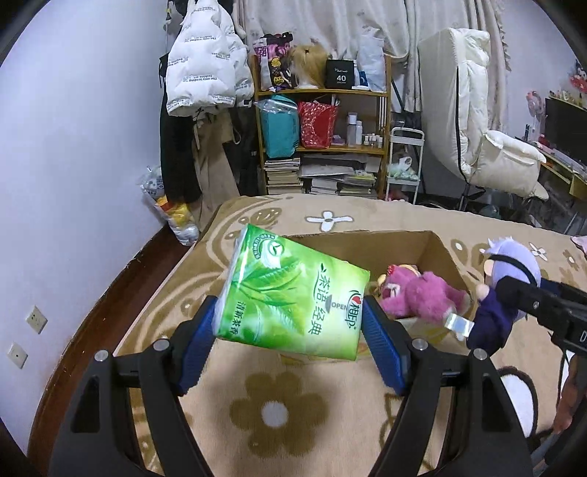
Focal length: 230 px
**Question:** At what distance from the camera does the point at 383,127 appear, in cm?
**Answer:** Looks like 104.5 cm.

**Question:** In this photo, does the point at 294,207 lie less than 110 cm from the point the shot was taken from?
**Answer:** yes

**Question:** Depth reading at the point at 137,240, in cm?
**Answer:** Its depth is about 103.4 cm.

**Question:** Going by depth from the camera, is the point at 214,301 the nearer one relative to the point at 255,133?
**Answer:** yes

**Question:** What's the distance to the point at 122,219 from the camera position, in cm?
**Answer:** Roughly 91.1 cm.

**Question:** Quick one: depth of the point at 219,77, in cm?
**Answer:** The camera is 69.4 cm from the point at 219,77.

